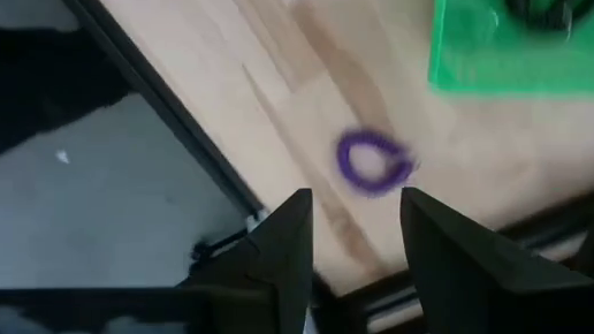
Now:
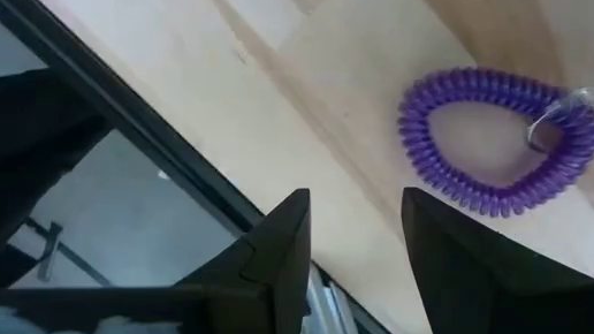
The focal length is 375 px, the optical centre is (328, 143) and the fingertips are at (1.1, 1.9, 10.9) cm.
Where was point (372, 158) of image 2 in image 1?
[312, 161]
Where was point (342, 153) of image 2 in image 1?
[301, 159]
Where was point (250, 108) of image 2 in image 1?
[255, 132]
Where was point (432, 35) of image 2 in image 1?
[347, 114]
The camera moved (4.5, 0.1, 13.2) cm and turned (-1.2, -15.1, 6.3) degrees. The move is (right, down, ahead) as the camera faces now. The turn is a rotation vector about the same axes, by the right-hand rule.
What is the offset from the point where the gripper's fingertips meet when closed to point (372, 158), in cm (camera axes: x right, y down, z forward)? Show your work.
Match in image 1: (312, 161)
Lens distortion: small
Corrected for the turn = (312, 161) rotated by (1.2, 15.1, -6.3) degrees = (414, 150)
Parallax in x = 414 - 372 = 42 px
Pixels from centre = 414 - 328 = 86 px
Depth = (focal length * move right - pixels from centre * move ahead) / parallax = (375 * 4.5 - 86 * 13.2) / 42 = (1687.5 - 1135.2) / 42 = 552.3 / 42 = 13.1 cm
Right of the camera = (x - centre x) * depth / focal length = (372 - 328) * 13.1 / 375 = 1.5 cm
Down from the camera = (y - centre y) * depth / focal length = (158 - 143) * 13.1 / 375 = 0.5 cm
From the fingertips = (right, down, depth) - fingertips = (1.5, 0.5, 13.1) - (1.1, 1.9, 10.9) = (0.4, -1.4, 2.2) cm
If I closed now, would that point be between the fingertips? no
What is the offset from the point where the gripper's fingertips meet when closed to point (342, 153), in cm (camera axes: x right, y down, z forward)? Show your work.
Match in image 1: (301, 159)
Lens distortion: small
Corrected for the turn = (301, 159) rotated by (1.2, 15.1, -6.3) degrees = (402, 149)
Parallax in x = 402 - 342 = 60 px
Pixels from centre = 402 - 328 = 74 px
Depth = (focal length * move right - pixels from centre * move ahead) / parallax = (375 * 4.5 - 74 * 13.2) / 60 = (1687.5 - 976.8) / 60 = 710.7 / 60 = 11.8 cm
Right of the camera = (x - centre x) * depth / focal length = (342 - 328) * 11.8 / 375 = 0.4 cm
Down from the camera = (y - centre y) * depth / focal length = (153 - 143) * 11.8 / 375 = 0.3 cm
From the fingertips = (right, down, depth) - fingertips = (0.4, 0.3, 11.8) - (1.1, 1.9, 10.9) = (-0.7, -1.6, 0.9) cm
If I closed now, would that point be between the fingertips? maybe
